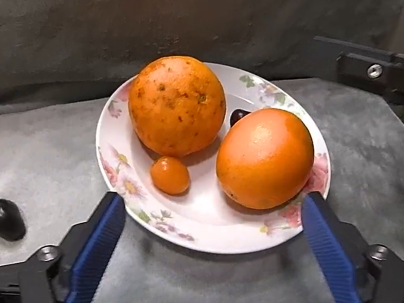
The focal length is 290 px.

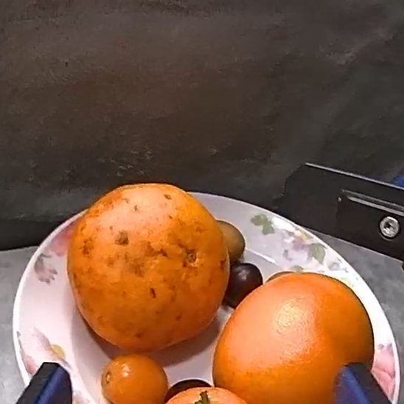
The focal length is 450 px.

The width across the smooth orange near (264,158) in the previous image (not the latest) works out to 6.2 centimetres.
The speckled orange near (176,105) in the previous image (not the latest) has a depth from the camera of 18.0 centimetres.
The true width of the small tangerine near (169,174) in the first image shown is 2.7 centimetres.
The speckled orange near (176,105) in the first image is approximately 6.9 centimetres in width.
